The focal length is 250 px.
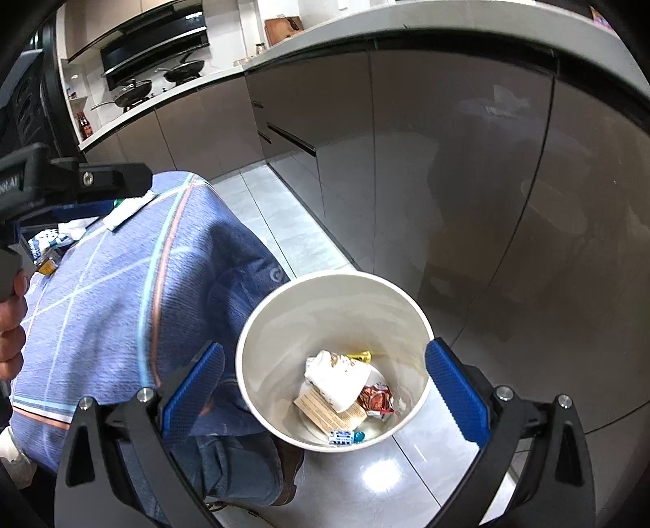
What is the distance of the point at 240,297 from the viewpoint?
1.136 ft

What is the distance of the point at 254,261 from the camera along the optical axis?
0.34m

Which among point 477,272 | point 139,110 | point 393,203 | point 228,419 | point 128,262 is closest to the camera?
point 128,262

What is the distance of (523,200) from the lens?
0.22 meters

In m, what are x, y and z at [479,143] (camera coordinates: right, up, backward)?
(0.196, 0.162, -0.248)

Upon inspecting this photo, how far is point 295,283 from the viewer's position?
0.927ft

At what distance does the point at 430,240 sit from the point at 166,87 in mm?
2174

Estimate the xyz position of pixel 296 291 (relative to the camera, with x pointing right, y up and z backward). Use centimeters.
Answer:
(-3.5, -2.6, -28.8)

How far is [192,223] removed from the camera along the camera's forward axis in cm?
23.2

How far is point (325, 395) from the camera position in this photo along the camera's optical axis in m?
0.33

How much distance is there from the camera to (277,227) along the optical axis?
1162 millimetres

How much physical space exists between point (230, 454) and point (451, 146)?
21.79 inches

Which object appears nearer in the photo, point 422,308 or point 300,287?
point 300,287

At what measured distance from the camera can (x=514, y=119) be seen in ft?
0.60

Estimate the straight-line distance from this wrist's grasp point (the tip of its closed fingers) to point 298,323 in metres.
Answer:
0.20

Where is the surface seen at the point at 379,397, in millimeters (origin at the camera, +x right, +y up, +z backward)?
(82, -201, -350)

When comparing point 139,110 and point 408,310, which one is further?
point 139,110

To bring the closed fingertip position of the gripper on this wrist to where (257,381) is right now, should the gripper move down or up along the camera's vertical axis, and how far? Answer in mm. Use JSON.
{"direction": "down", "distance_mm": 90}

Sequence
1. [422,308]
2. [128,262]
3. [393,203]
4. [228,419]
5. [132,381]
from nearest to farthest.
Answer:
[132,381] → [128,262] → [228,419] → [393,203] → [422,308]

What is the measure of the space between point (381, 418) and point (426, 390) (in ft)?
0.62

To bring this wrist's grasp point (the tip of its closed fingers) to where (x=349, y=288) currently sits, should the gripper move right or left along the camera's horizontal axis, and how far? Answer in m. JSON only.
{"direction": "right", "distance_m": 0.026}

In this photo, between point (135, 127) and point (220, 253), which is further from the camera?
point (135, 127)

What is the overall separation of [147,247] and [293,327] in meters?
0.20

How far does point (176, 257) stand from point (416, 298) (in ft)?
1.73

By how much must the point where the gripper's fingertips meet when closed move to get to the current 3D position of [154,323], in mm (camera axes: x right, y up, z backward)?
(-135, -5, -28)

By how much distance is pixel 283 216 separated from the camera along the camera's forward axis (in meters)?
1.21

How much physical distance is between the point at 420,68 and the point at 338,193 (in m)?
0.52
